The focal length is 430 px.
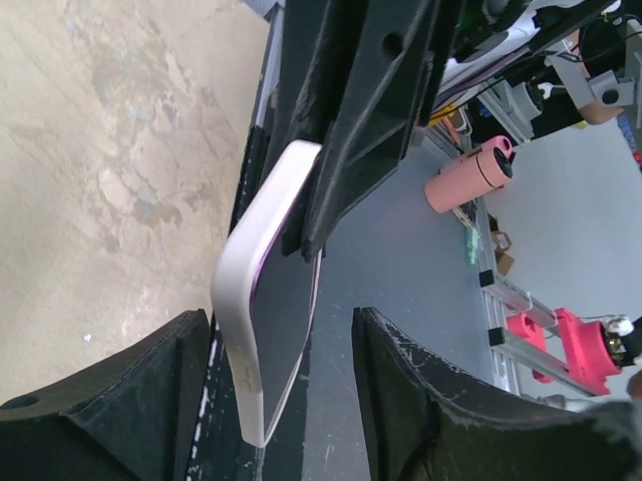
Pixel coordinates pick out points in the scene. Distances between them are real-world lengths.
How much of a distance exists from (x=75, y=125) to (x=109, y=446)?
14.61 inches

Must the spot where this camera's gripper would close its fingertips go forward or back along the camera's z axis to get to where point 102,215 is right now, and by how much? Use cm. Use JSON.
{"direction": "forward", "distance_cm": 20.6}

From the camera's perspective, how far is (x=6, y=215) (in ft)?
0.989

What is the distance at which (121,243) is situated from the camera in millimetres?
357

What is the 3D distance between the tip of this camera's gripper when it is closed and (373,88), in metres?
0.087

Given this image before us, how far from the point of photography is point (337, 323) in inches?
19.64

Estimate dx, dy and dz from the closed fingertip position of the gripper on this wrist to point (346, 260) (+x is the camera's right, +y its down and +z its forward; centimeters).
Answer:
(4.6, -0.1, 40.9)

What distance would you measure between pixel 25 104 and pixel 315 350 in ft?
1.144

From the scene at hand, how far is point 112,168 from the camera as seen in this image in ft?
1.234

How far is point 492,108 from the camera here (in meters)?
1.316

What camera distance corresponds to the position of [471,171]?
72.8 centimetres

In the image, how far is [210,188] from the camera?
1.470 feet

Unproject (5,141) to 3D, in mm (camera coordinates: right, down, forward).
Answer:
(-243, -76, 320)

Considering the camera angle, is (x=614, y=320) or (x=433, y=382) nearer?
(x=433, y=382)

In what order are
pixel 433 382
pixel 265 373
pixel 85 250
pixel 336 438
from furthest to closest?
pixel 336 438
pixel 85 250
pixel 265 373
pixel 433 382

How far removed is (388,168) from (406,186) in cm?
56.1

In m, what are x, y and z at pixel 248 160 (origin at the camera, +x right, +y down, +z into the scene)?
(-0.086, -0.093, 0.502)

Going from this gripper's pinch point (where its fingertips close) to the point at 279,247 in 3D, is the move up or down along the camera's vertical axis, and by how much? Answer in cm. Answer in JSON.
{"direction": "up", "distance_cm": 2.4}

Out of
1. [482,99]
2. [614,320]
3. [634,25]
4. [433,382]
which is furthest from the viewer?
[482,99]

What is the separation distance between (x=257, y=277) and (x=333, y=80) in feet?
0.280

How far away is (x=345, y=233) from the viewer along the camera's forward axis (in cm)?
57.4

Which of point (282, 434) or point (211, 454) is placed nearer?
point (211, 454)

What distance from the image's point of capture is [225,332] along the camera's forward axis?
0.127 m

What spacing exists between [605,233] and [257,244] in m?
2.852

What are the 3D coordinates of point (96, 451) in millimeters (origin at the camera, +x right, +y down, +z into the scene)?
(-36, 33, 66)

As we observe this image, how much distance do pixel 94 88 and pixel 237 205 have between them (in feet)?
0.575

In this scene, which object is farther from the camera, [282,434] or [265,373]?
[282,434]
